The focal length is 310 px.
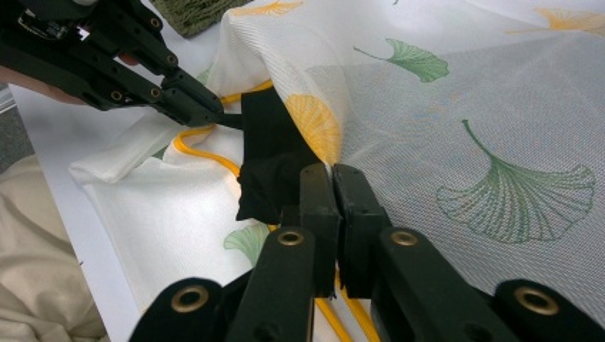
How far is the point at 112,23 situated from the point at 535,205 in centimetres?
27.3

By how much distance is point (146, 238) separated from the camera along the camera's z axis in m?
0.206

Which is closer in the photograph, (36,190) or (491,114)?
(491,114)

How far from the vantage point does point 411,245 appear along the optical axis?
2.70 inches

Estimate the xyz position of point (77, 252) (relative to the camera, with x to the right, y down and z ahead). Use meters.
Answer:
(-0.150, 0.055, 0.206)

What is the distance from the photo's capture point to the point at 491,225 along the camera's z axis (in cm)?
18.8

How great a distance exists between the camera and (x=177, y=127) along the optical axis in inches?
8.88

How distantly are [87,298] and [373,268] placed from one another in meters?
0.328

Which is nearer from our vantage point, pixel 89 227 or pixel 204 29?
pixel 89 227

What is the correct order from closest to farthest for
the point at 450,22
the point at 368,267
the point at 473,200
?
the point at 368,267
the point at 473,200
the point at 450,22

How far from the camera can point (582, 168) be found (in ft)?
0.660

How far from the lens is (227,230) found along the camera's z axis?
20.5 cm

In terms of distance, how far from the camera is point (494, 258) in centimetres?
18.0

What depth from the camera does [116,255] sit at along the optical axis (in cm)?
20.3

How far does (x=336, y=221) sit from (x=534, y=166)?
0.629ft

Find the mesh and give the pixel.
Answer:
(463,107)

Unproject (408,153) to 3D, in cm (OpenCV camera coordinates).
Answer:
(7.1, -1.2, 20.5)

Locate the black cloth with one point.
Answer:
[267, 156]

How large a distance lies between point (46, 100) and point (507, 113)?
37.1 centimetres
